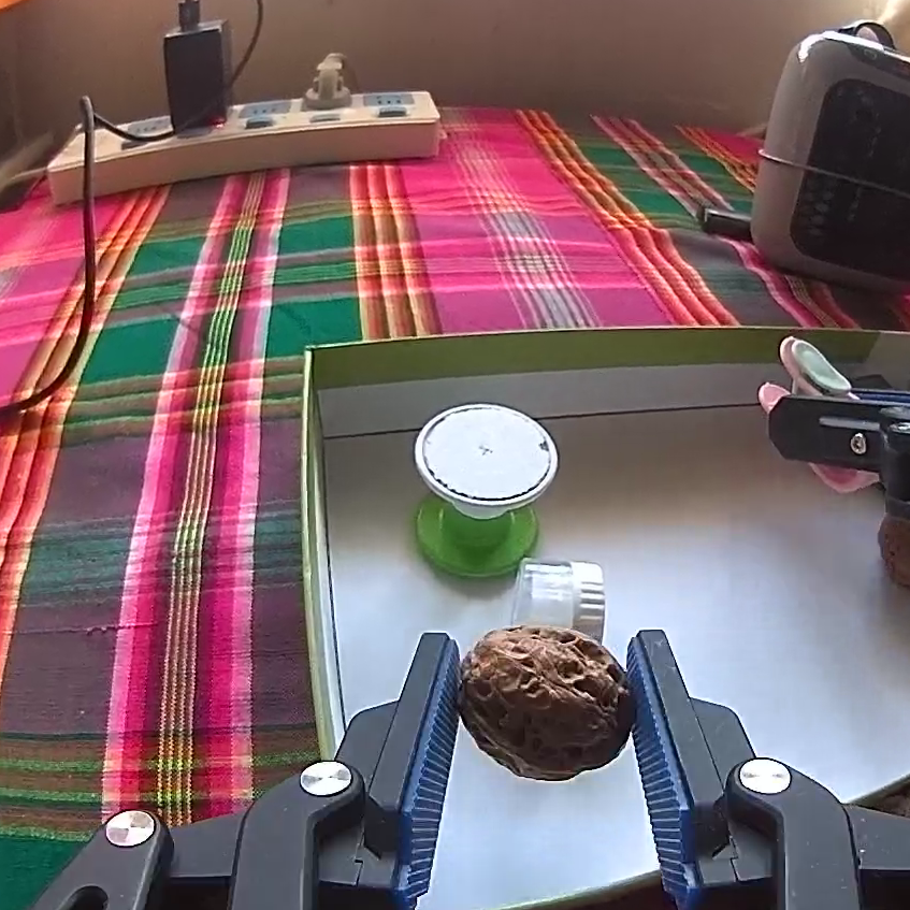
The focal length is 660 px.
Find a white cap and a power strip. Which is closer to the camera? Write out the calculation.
White cap: at (554, 593), depth ≈ 13.8 cm
Power strip: at (381, 123), depth ≈ 34.3 cm
Depths: 13.8 < 34.3
Closer: white cap
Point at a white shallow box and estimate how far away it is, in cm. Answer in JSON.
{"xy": [860, 680], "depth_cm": 16.2}
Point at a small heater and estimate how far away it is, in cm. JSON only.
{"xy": [871, 146], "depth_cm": 26.1}
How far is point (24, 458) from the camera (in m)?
0.175
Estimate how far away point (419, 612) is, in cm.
16.0
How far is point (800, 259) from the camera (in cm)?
30.6
